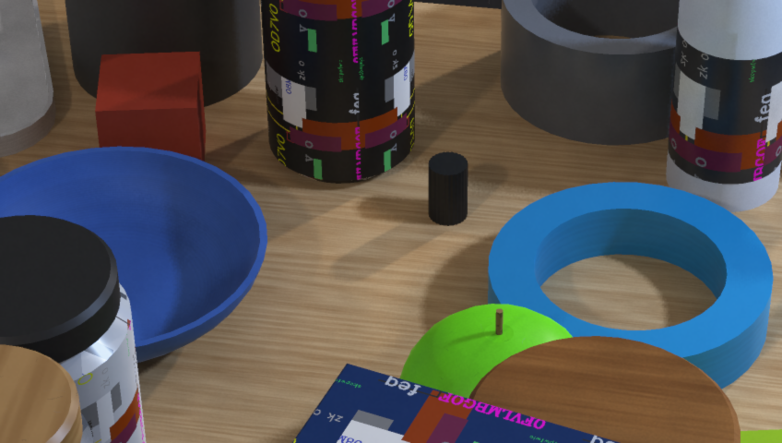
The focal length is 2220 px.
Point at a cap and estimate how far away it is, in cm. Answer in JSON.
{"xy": [447, 188], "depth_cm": 92.4}
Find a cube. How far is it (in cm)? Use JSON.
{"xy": [152, 102], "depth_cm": 93.6}
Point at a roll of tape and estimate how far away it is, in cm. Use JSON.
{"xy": [590, 69], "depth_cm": 95.7}
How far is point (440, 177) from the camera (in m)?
0.921
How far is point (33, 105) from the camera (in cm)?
100.5
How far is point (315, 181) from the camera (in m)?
0.962
